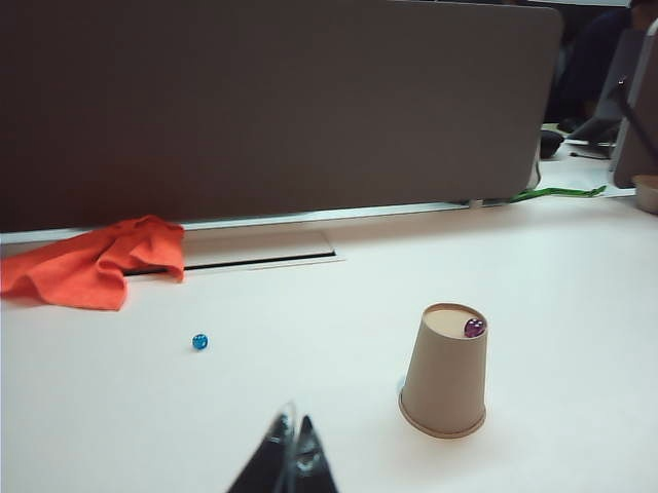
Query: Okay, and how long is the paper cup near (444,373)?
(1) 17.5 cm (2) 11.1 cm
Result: (2)
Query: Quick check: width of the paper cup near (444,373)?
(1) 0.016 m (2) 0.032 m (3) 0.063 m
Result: (3)
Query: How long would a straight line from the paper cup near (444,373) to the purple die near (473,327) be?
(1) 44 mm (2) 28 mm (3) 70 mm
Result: (1)
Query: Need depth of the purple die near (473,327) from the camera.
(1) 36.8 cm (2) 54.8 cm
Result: (1)
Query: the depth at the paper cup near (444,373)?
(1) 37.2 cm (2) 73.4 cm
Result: (1)
